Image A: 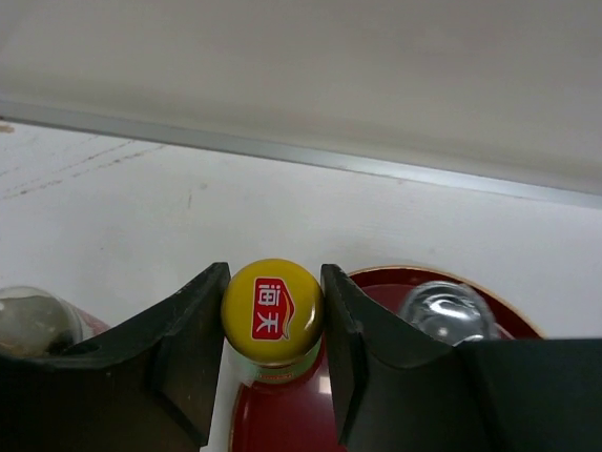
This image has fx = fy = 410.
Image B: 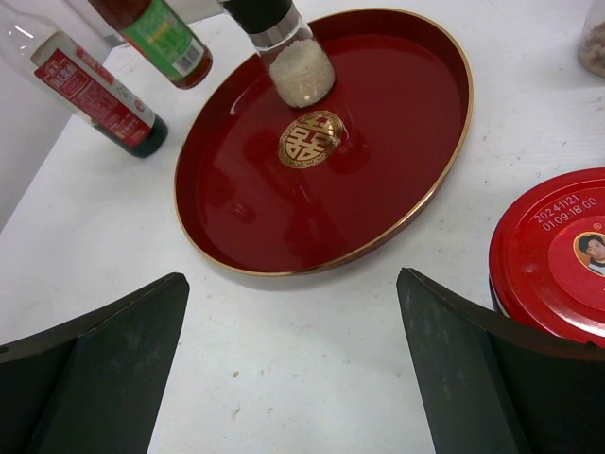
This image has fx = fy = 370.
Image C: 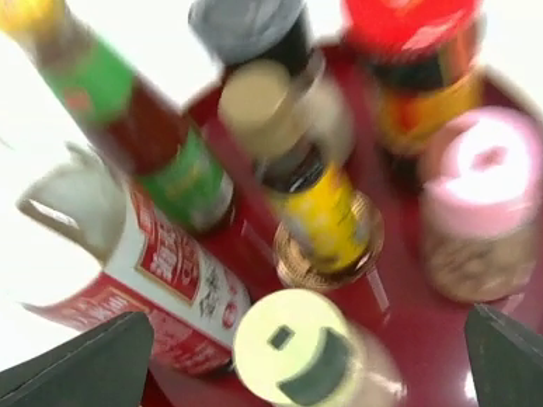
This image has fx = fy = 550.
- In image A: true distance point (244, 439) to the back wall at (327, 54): 12.9 inches
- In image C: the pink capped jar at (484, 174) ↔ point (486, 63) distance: 7.5 inches
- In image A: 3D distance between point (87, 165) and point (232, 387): 11.1 inches
